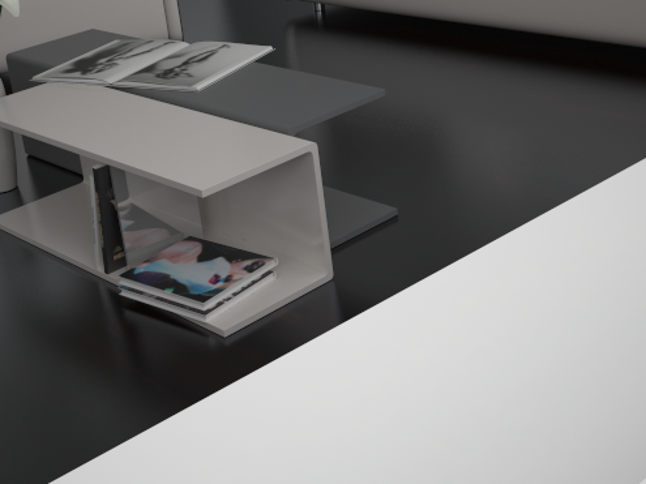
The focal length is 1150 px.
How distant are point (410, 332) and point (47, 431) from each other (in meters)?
1.69

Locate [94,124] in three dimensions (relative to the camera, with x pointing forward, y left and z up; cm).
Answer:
(261, 52, 27)

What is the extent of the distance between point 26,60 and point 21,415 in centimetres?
139

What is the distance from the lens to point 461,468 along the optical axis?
1.35 ft

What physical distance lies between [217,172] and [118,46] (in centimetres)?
110

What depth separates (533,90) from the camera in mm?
3447

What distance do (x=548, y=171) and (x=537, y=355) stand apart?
2456 mm

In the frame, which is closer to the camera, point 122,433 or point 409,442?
point 409,442

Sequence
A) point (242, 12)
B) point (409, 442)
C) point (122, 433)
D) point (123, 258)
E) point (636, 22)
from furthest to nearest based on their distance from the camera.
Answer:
1. point (242, 12)
2. point (636, 22)
3. point (123, 258)
4. point (122, 433)
5. point (409, 442)

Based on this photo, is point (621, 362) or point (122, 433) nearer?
point (621, 362)

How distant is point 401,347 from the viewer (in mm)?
489

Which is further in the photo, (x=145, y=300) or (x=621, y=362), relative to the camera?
(x=145, y=300)

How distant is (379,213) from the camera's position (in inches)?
107

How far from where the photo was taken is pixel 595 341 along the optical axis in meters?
0.48

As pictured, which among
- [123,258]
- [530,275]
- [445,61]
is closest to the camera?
[530,275]

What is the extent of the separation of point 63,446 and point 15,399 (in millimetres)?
210

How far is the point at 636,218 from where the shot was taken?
57 cm

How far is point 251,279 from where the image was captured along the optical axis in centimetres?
244

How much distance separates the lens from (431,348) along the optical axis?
49 cm

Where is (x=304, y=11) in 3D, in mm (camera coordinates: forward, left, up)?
(4704, 77, 958)

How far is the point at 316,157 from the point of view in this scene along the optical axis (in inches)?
92.8

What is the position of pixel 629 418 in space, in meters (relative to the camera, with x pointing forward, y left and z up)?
(0.43, -0.11, -0.06)

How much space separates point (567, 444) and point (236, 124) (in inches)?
83.6
